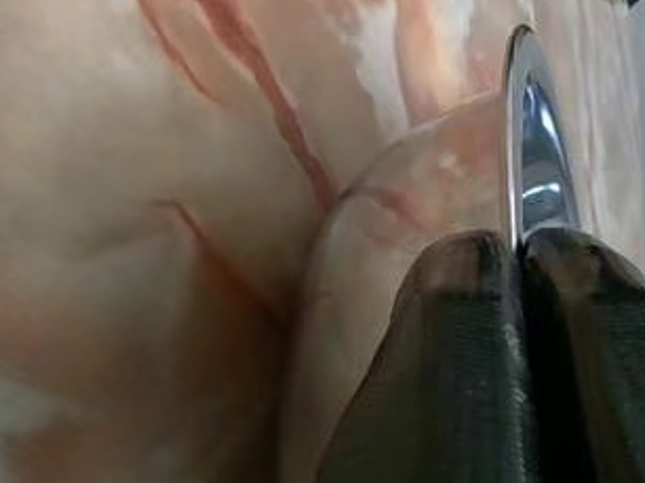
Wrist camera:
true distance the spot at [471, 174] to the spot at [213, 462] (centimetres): 5.9
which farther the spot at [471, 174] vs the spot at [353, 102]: spot at [353, 102]
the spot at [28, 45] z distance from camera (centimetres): 11.5
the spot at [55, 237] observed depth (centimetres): 11.5
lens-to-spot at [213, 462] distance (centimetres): 13.5
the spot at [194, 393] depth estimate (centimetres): 13.3
